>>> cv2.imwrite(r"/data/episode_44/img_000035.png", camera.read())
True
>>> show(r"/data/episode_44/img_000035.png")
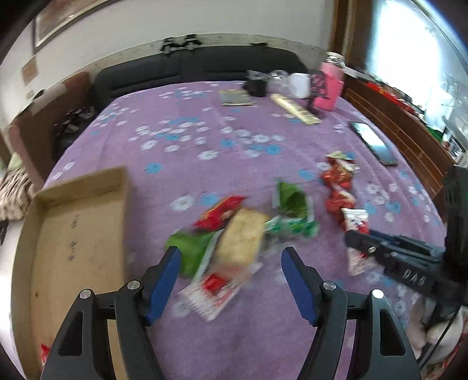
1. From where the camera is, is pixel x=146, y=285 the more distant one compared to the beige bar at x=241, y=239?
no
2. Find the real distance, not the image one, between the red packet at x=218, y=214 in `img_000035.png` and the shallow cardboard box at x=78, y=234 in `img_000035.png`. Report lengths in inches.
7.4
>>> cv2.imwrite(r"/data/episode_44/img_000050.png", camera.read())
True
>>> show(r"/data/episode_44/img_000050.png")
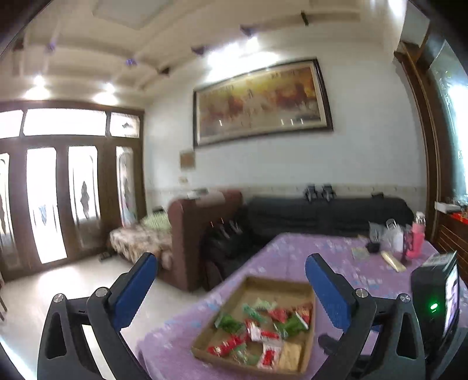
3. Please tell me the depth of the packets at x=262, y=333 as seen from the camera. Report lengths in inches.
10.6
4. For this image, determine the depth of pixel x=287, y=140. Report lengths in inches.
73.8
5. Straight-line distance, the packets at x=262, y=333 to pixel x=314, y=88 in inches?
87.3
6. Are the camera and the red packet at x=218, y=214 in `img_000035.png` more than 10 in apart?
no
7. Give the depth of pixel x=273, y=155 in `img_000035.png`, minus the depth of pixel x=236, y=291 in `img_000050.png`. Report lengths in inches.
-6.2
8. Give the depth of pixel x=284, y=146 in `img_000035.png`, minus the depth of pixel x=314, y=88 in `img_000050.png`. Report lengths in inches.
-51.3
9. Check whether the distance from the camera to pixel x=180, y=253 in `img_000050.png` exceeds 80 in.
no
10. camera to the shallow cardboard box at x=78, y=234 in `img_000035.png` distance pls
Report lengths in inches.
6.7
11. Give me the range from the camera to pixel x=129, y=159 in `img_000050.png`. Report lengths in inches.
114.5
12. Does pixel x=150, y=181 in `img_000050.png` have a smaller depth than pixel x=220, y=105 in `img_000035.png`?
no
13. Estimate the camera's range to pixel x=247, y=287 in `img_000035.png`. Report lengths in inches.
6.1
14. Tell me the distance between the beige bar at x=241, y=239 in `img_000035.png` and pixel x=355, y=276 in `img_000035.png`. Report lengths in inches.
5.5
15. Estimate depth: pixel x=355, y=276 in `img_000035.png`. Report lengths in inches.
6.1
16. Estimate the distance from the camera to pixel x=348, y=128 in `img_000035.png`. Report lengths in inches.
14.0
